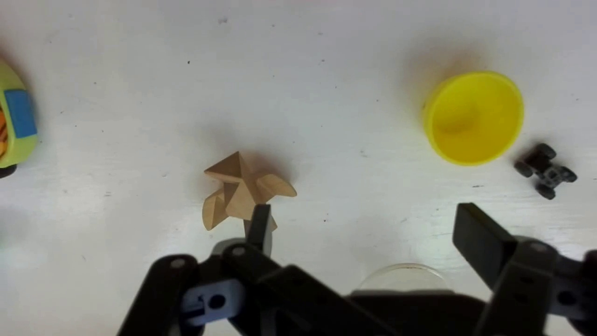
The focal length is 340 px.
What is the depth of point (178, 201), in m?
0.273
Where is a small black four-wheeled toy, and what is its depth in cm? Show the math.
Pixel: (545, 170)
Endpoints: (527, 151), (558, 185)
Size in the image = √((558 − 527)² + (185 − 151)²) = 46 px
Actual size ≈ 3.1 cm
Distance from the camera = focal length × actual size ÷ size in the image = 340 × 3.1 ÷ 46 = 22.9 cm
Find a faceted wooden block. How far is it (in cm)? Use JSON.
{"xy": [242, 200], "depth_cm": 23.6}
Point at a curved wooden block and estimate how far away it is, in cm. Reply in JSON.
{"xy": [277, 186], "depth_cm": 24.1}
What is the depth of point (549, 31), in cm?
22.1
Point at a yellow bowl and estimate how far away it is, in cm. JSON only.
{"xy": [475, 118], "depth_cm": 23.4}
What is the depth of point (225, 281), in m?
0.112
